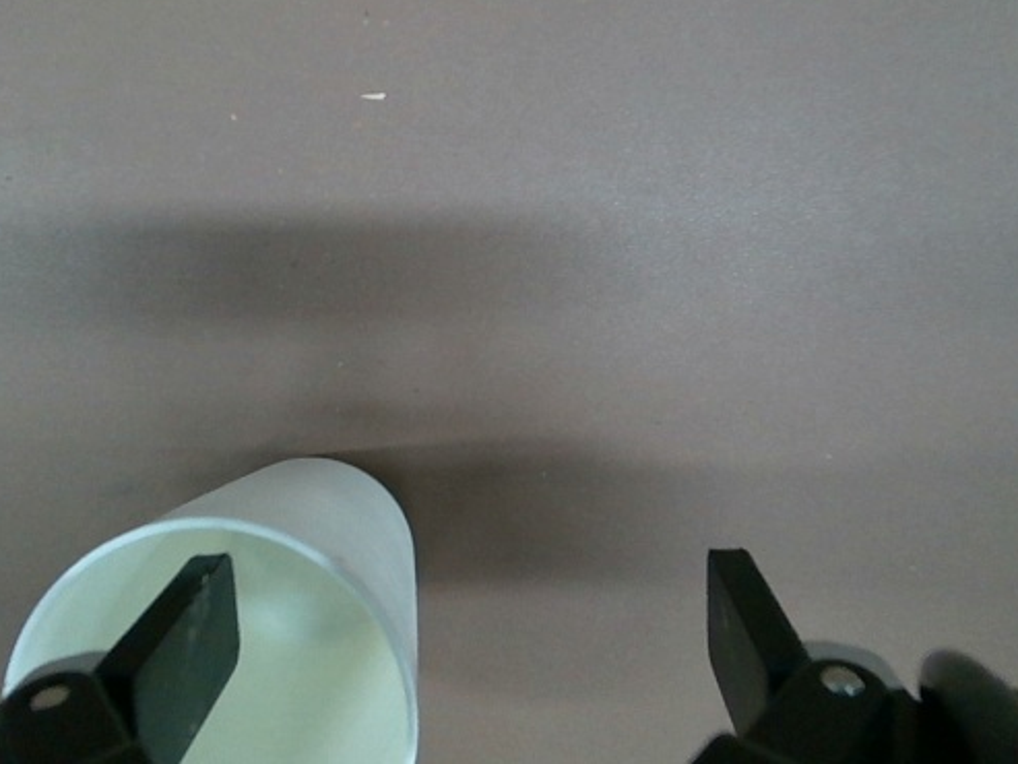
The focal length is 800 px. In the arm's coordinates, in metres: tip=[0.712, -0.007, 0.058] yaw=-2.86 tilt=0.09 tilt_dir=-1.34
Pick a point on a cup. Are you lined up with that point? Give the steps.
Cup: at (314, 535)
Where the gripper would land: (481, 480)
Gap right in the image: about -0.028 m
Gap up in the image: about 0.011 m (measured in the arm's xy plane; from this camera angle, the point appears below the landing spot)
Image right, in the arm's axes = (cos(yaw), sin(yaw)) = (cos(-2.86), sin(-2.86)) = (-0.961, -0.278)
Image up, in the arm's axes = (-sin(yaw), cos(yaw)) = (0.278, -0.961)
Move = gap right * image right + gap up * image up = -0.028 * (-0.961, -0.278) + 0.011 * (0.278, -0.961) = (0.030, -0.003) m
Goal = tip + move = (0.712, -0.007) + (0.030, -0.003) = (0.742, -0.010) m
Length of the move = sqrt(0.030^2 + (-0.003)^2) = 0.030 m
Lined up (within 0.02 m)? 0.030 >= 0.02, so no
